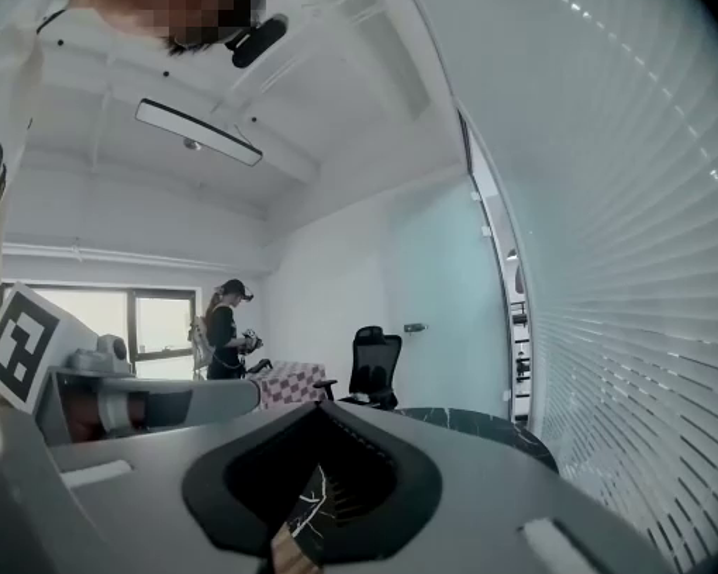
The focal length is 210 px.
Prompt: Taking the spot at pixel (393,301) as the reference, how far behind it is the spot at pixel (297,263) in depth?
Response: The camera's distance to the spot at pixel (297,263) is greater than its distance to the spot at pixel (393,301) by 81 cm.

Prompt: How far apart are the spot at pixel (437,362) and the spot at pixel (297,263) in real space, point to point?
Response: The distance separating the spot at pixel (437,362) and the spot at pixel (297,263) is roughly 225 cm.

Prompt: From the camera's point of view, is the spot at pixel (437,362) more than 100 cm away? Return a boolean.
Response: true

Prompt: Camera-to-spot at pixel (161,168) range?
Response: The camera sees the spot at pixel (161,168) at a depth of 195 cm.

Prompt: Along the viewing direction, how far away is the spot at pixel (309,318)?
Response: Along the camera's viewing axis, the spot at pixel (309,318) is 280 cm out.

